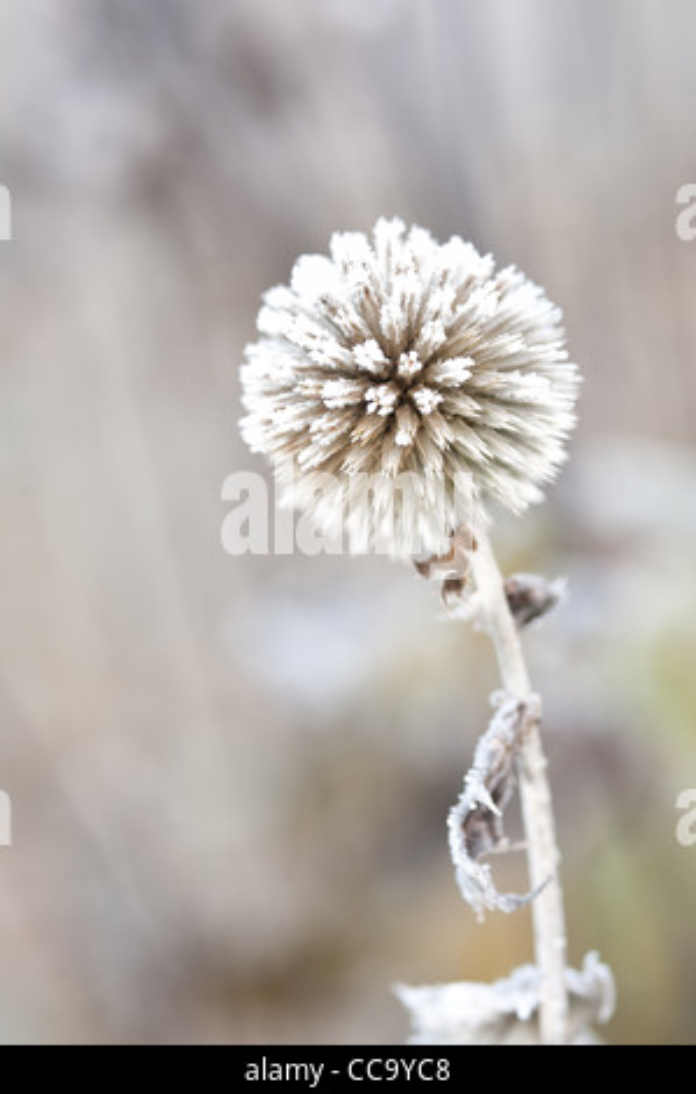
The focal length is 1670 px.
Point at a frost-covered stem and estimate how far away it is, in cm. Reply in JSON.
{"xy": [531, 804], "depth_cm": 20.2}
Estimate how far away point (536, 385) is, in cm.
19.5
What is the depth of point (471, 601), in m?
0.195
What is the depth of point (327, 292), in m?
0.193
